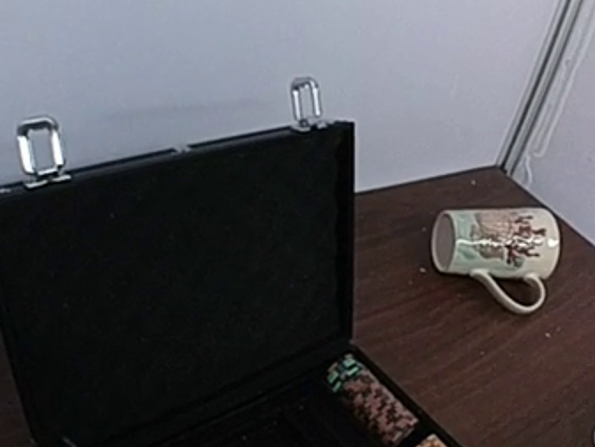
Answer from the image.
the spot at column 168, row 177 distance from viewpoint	38.7 centimeters
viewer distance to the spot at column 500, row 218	68.4 centimeters
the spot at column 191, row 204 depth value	40.6 centimeters
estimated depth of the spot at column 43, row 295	34.8 centimeters
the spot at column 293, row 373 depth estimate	49.6 centimeters
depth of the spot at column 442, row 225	70.2 centimeters
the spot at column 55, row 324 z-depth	35.8 centimeters
